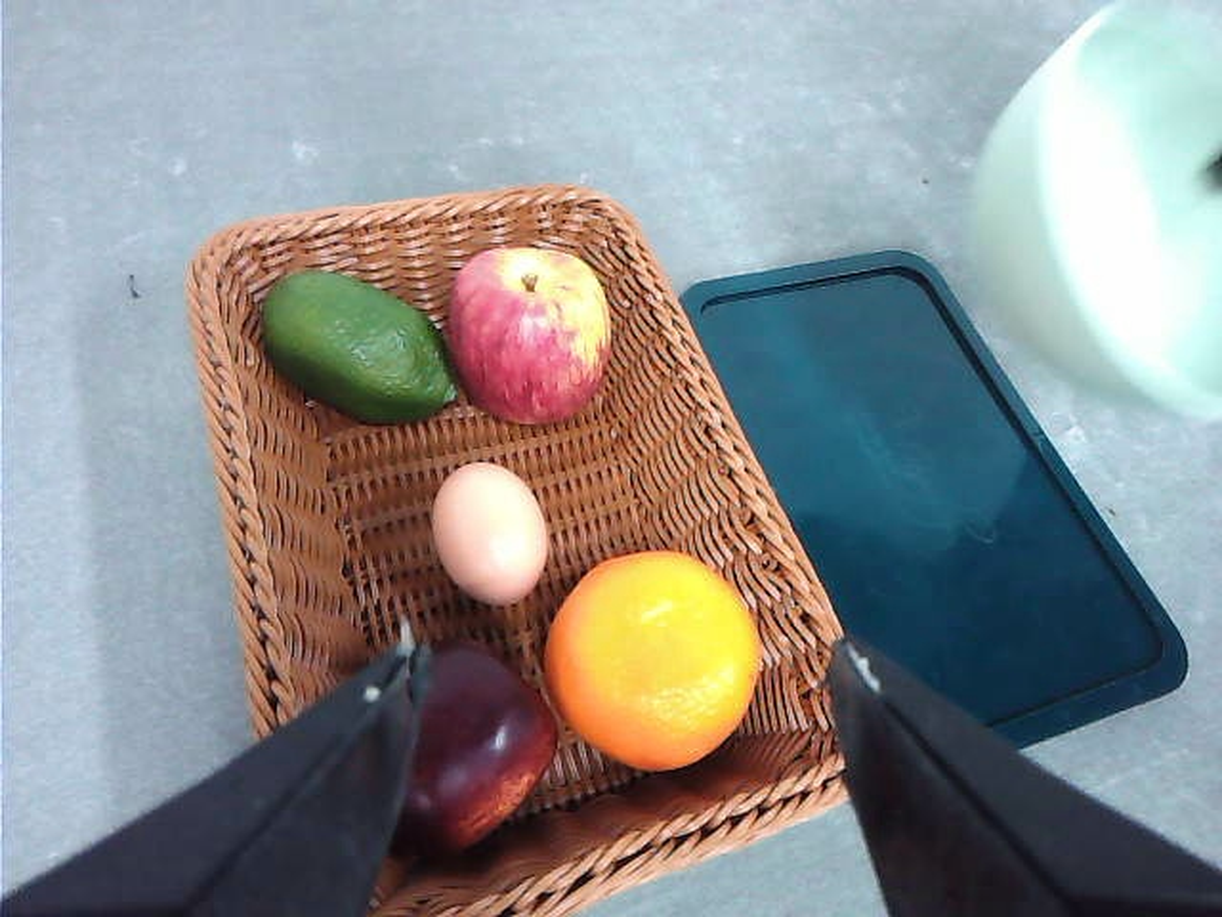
1. Reading the photo row by row from the bottom, which of the egg seen at [489, 530] or the avocado would you reach first?
the egg
2. Pushing the avocado over toward the orange seen at [652, 660]: right or left, camera view?
right
3. If a strip of tape covers one side edge of the picture far enough to hide the avocado but not the orange seen at [652, 660], which edge is it on: right or left?
left
